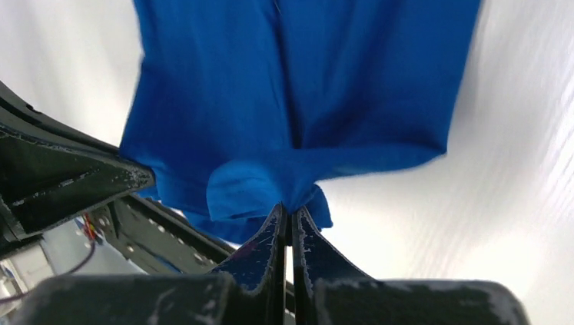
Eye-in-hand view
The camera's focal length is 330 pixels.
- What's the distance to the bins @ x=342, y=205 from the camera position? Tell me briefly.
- I don't see the bins anywhere in the frame.
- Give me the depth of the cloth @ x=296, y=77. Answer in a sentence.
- The distance between the lens and the cloth @ x=296, y=77 is 20.1 centimeters.
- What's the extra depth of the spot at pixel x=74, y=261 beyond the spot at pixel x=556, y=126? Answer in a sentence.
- Taking the spot at pixel x=556, y=126 as the reference, the spot at pixel x=74, y=261 is farther away by 56.1 centimeters.
